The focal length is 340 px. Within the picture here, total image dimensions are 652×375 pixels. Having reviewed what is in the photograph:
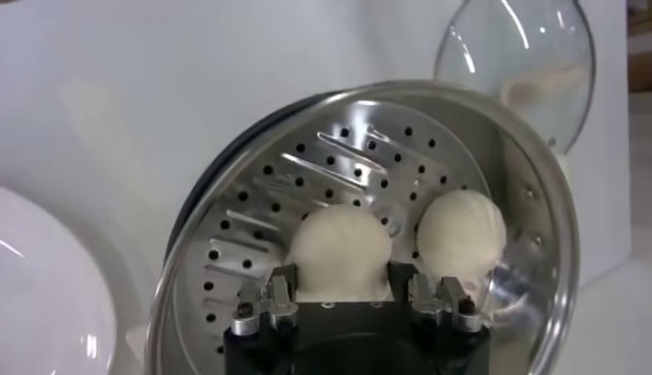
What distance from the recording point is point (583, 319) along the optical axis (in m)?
0.540

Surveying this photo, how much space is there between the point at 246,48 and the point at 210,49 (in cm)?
3.6

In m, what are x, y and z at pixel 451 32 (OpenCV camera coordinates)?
(0.159, -0.209, 0.431)

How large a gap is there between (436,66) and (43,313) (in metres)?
0.518

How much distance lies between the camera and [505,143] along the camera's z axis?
25.9cm

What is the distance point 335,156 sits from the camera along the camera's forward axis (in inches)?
9.88

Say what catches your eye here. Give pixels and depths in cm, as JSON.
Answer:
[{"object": "bun", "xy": [339, 255], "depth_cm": 22.7}]

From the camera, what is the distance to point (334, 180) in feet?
0.834

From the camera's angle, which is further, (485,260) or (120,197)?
(120,197)

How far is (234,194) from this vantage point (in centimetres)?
23.0

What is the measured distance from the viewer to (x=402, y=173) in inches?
10.74

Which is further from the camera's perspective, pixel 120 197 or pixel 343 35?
pixel 343 35

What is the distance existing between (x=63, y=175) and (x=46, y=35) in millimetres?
127

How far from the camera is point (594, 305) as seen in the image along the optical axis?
56.0cm

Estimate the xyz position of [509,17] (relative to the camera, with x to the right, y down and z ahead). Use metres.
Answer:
(0.249, -0.241, 0.456)

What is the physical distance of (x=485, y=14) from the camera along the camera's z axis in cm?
44.3

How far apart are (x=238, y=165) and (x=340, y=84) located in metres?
0.270

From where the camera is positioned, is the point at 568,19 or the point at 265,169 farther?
the point at 568,19
